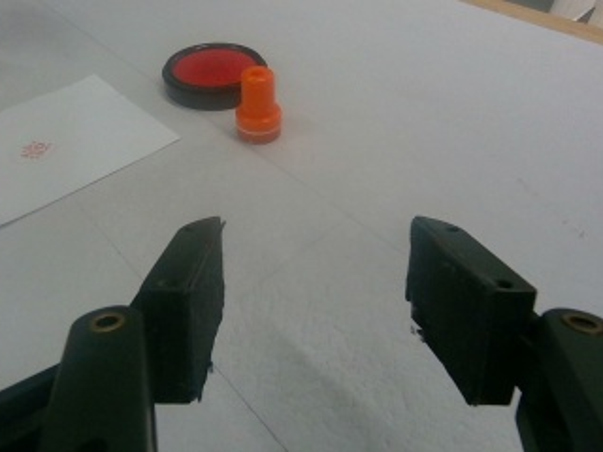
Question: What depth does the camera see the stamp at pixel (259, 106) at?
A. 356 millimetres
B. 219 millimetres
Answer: B

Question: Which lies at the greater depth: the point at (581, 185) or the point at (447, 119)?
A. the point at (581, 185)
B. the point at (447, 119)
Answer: B

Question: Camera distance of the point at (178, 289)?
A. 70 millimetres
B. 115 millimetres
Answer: A

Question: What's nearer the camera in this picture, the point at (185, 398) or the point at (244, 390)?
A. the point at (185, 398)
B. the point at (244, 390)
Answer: A

